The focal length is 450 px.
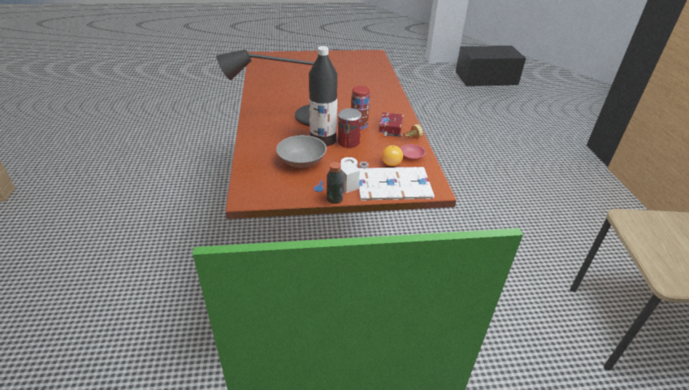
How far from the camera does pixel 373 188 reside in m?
1.30

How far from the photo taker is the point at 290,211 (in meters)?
1.24

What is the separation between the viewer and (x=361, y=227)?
2330 millimetres

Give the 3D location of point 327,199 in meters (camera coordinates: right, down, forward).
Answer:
(-0.049, 0.012, 1.262)

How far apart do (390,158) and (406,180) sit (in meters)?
0.09

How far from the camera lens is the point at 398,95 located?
1790 millimetres

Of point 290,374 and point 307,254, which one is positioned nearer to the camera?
point 307,254

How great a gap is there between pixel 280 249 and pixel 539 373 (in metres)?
1.33

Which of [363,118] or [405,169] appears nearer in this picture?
[405,169]

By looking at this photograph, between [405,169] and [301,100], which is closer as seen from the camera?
[405,169]

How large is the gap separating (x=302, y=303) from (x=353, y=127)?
25.12 inches

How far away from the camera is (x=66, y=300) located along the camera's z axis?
6.299ft

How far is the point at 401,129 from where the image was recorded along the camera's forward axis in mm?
1582

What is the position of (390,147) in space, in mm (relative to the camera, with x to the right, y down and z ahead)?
(140, -145, 1381)

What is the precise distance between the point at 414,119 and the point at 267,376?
3.258ft

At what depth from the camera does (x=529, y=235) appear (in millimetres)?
2316

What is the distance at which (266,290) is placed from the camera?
3.121ft
